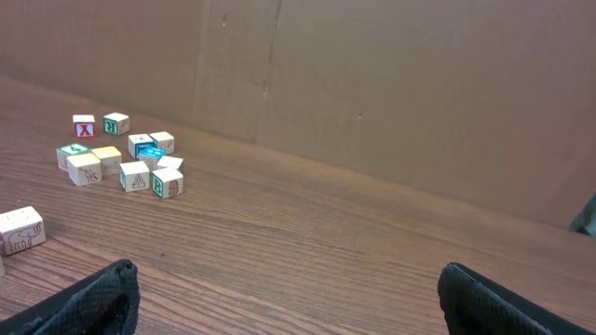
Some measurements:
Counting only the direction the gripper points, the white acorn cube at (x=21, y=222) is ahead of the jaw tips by 161 mm.
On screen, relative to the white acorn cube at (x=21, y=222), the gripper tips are lower.
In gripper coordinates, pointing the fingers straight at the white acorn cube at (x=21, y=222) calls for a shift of 259 mm left and 95 mm down.
